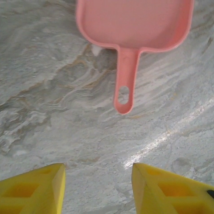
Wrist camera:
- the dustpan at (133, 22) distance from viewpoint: 237 millimeters
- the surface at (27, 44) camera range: 241 millimeters
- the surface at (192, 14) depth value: 237 millimeters
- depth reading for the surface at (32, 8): 232 millimeters
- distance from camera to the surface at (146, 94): 256 millimeters
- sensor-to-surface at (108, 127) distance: 264 millimeters
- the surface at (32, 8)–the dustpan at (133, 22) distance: 140 millimeters
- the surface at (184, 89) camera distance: 255 millimeters
